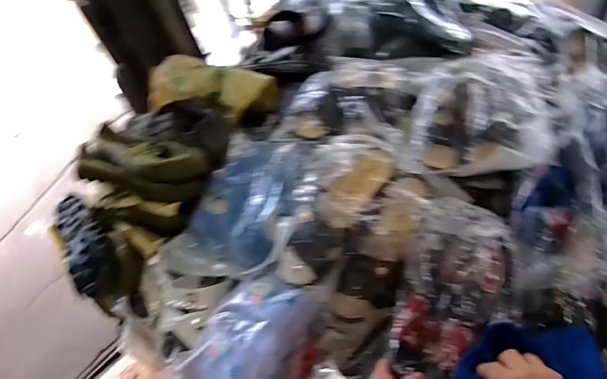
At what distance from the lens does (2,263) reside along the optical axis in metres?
1.866

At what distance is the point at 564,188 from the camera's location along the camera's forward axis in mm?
538

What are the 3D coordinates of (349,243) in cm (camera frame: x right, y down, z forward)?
(6.4, 7.5, 60.2)

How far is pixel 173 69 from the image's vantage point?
895mm

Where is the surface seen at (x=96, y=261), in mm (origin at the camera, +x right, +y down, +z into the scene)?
(-347, 110, 656)

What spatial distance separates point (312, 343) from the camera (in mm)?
574

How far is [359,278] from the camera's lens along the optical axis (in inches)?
23.85

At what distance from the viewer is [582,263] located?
1.629 feet

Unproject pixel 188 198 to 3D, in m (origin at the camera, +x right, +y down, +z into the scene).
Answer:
(-0.196, 0.014, 0.724)

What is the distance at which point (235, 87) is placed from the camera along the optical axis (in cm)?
83.5

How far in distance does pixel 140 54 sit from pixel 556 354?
3.457 feet

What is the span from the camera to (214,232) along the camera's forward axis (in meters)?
0.685

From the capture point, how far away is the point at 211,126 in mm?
782

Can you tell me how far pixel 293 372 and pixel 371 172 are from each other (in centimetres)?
31.0
